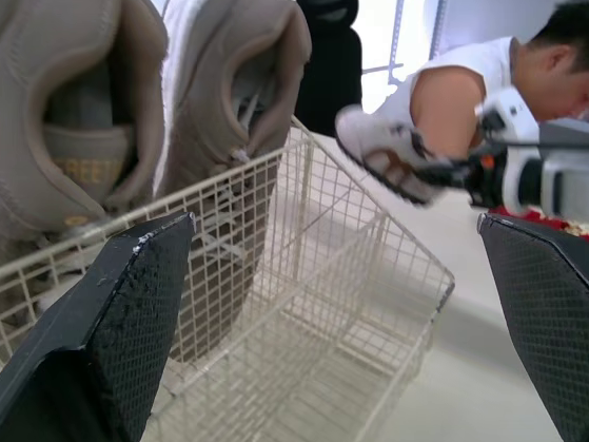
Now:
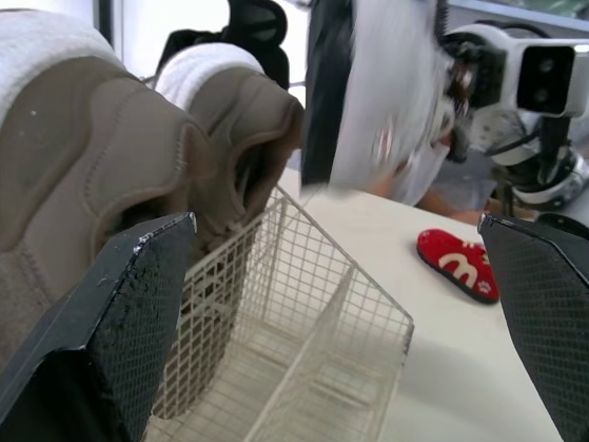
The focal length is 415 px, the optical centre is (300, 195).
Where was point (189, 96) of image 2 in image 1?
[190, 17]
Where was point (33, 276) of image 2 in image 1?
out of view
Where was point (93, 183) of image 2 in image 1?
[21, 47]
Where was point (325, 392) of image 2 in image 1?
[355, 357]
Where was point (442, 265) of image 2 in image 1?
hidden
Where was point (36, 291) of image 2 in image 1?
out of view
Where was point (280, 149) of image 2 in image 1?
[285, 70]
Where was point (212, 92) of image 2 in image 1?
[209, 8]
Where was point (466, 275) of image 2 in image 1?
hidden
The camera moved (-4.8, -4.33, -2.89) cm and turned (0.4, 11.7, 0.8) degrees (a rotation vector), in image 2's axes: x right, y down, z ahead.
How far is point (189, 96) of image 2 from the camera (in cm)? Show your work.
Match in image 1: (190, 17)
Lens distortion: small
With the camera's turn undone = (190, 17) rotated by (-0.4, -11.7, -0.8) degrees = (90, 8)
Shift in x = 90 − 189 = -99 px
Pixels from centre = 90 − 300 = -210 px
Depth = (focal length × move right − pixels from centre × move ahead) / shift = (415 × (-4.8) − (-210) × (-2.89)) / (-99) = (-1992 − 606.9) / (-99) = -2598.9 / (-99) = 26.3 cm
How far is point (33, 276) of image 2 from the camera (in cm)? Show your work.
Match in image 1: out of view, so can't triangulate
Estimated depth ≈ 15.4 cm
